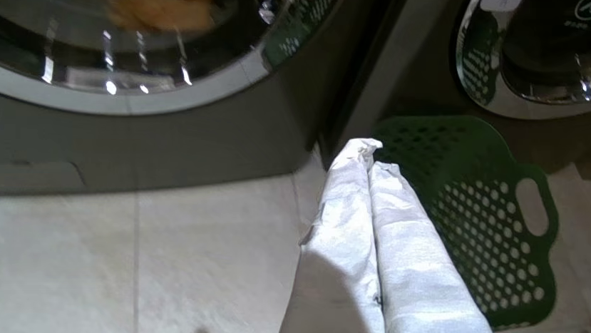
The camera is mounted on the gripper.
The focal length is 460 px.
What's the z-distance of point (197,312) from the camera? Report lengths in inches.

35

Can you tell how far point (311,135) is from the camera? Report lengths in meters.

0.92

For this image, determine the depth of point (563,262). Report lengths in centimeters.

108

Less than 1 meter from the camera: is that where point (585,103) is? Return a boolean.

True

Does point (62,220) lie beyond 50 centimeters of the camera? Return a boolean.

True

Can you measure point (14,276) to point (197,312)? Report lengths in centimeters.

34

